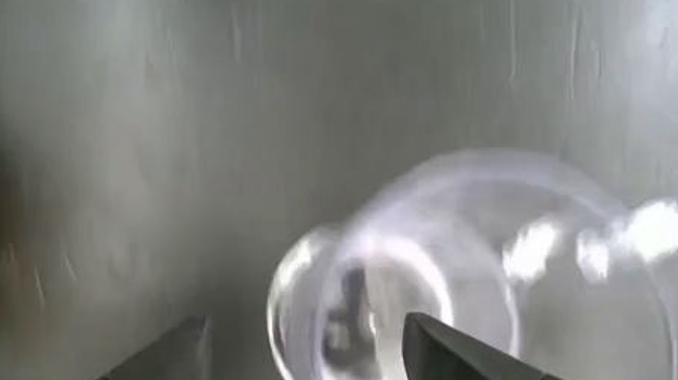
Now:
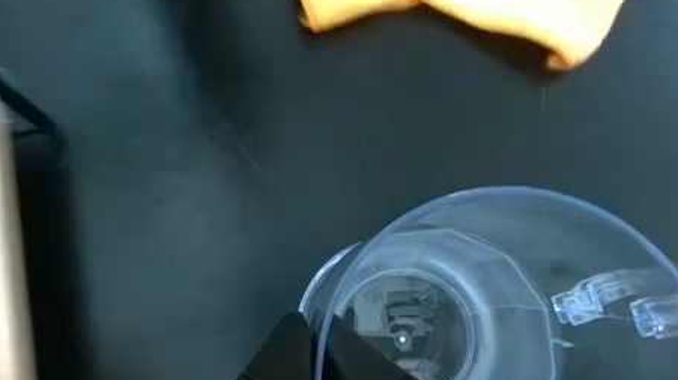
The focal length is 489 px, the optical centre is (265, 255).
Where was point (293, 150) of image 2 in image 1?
out of view
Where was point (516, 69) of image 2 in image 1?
out of view
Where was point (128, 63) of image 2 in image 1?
out of view
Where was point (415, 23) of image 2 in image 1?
out of view
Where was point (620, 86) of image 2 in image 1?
out of view
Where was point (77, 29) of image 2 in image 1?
out of view
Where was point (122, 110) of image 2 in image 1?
out of view
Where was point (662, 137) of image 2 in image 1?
out of view
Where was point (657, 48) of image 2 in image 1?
out of view
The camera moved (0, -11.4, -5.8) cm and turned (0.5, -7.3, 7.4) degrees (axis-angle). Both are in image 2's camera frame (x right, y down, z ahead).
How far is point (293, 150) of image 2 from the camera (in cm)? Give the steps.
Same point in image 1: out of view, so can't triangulate
Depth by eye ≈ 24.0 cm
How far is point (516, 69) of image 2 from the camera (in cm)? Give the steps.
Same point in image 1: out of view, so can't triangulate
Depth by eye ≈ 24.1 cm
